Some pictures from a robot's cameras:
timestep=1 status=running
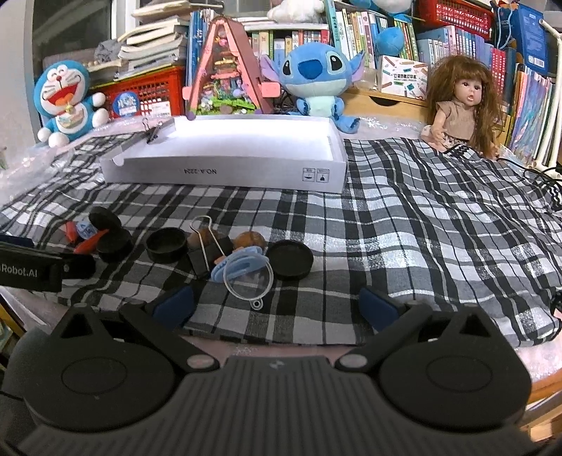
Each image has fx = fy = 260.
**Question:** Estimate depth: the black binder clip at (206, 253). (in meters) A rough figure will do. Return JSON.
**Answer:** {"value_m": 0.17}

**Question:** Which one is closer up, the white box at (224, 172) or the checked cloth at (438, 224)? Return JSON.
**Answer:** {"value": "checked cloth"}

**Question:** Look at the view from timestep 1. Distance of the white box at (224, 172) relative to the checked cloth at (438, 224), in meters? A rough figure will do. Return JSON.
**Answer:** {"value_m": 0.22}

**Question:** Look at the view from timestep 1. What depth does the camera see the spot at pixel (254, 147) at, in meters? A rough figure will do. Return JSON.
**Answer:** {"value_m": 0.37}

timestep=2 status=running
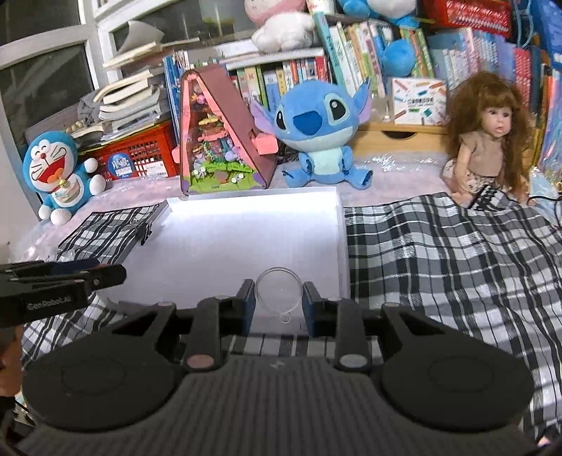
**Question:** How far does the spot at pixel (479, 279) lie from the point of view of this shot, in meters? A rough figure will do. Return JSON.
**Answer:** {"value_m": 0.24}

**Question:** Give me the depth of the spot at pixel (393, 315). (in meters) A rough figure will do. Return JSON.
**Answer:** {"value_m": 0.08}

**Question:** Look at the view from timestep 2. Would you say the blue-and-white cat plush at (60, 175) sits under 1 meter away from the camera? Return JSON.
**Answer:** {"value": true}

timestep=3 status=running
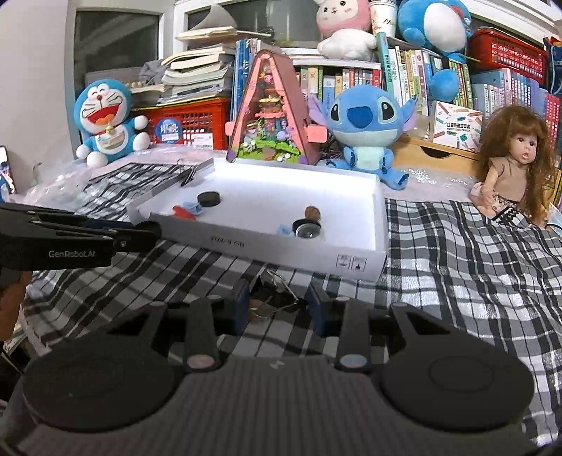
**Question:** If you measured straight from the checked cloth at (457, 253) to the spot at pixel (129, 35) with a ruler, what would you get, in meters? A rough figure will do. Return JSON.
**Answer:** {"value_m": 1.04}

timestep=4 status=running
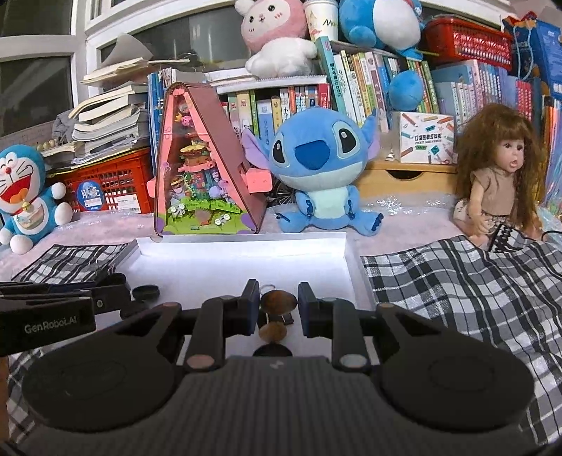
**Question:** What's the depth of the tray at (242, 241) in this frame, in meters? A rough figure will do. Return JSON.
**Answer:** {"value_m": 0.33}

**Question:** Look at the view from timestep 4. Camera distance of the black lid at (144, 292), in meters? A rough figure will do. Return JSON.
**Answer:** {"value_m": 0.26}

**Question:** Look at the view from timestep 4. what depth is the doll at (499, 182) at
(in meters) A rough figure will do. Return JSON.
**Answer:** {"value_m": 0.32}

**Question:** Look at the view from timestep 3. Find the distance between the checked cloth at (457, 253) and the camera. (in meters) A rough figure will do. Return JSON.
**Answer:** {"value_m": 0.26}

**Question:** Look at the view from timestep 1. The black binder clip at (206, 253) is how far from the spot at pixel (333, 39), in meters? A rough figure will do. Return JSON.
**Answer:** {"value_m": 0.60}

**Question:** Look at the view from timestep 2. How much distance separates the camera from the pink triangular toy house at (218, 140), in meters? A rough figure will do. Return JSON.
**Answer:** {"value_m": 0.46}

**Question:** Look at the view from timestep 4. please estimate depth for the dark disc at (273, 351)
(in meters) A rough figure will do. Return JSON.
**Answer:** {"value_m": 0.20}

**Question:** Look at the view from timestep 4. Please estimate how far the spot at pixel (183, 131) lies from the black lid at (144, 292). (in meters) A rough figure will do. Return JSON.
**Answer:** {"value_m": 0.24}

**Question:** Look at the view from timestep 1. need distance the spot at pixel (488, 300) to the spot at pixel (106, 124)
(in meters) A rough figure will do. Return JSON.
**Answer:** {"value_m": 0.85}

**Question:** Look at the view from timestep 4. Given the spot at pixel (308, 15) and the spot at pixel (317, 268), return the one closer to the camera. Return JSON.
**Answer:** {"value": "spot at pixel (317, 268)"}

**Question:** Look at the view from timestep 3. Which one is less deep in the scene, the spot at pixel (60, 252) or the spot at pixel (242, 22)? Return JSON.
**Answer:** {"value": "spot at pixel (60, 252)"}

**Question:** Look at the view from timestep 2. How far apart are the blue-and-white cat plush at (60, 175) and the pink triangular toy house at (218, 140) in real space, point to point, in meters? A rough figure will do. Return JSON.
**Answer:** {"value_m": 0.45}

